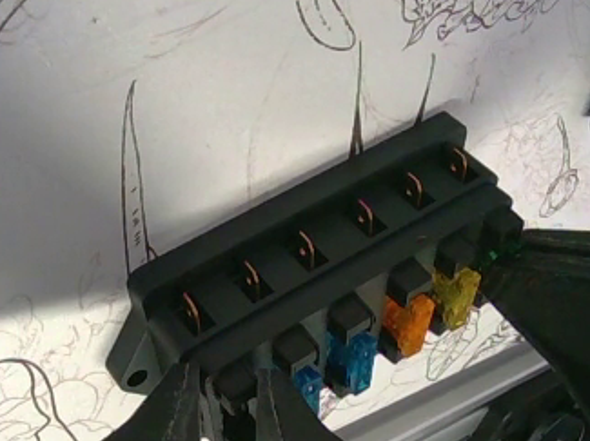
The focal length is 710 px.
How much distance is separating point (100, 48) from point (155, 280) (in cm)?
5.3

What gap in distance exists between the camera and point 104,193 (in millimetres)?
134

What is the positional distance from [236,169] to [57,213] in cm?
4.0

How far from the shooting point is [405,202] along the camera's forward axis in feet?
0.569

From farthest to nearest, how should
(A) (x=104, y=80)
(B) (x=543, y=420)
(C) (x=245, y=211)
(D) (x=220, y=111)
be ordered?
(B) (x=543, y=420)
(C) (x=245, y=211)
(D) (x=220, y=111)
(A) (x=104, y=80)

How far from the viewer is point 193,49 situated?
128 mm

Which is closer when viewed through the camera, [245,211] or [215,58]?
[215,58]

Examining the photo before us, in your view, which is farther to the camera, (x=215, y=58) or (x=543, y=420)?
(x=543, y=420)

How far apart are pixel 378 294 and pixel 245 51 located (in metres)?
0.064

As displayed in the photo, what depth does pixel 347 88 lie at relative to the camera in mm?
161

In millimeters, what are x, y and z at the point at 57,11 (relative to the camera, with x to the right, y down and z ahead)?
(-36, -31, 108)

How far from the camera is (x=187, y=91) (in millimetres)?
133

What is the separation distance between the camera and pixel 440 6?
0.164 metres

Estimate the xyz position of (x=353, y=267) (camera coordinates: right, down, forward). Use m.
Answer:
(0.013, 0.011, 0.161)

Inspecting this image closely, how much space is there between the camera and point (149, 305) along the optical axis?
0.150 m

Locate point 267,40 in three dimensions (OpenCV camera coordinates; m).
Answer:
(-0.005, -0.034, 0.138)

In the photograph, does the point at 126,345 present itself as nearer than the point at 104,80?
No

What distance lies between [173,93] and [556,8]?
0.113 m

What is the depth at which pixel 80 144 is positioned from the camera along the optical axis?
0.408ft

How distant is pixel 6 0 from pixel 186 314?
73 millimetres

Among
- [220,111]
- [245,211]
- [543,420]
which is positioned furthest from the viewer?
[543,420]

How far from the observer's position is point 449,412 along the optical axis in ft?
1.139

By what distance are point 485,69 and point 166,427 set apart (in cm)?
13.1
